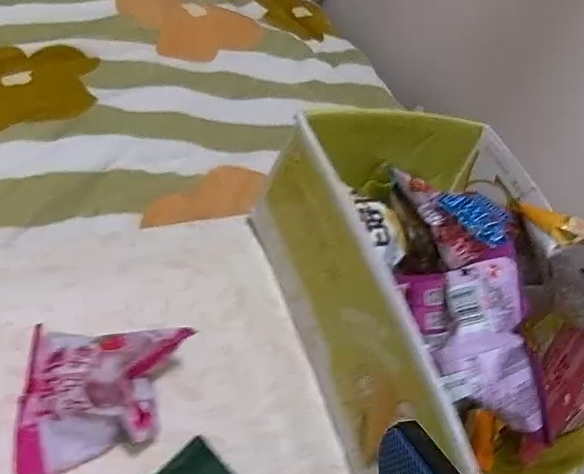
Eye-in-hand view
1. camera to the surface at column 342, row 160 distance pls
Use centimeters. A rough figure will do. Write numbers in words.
forty-two centimetres
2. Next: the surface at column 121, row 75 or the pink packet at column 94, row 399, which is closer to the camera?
the pink packet at column 94, row 399
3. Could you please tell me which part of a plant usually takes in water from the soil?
The roots.
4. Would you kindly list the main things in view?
I can see an open box filled with colourful packets, a pink and white packet outside it, and a striped fabric with a flower pattern.
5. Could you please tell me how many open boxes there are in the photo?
There is one open box.
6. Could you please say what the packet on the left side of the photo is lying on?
It is lying on a pale cream surface.
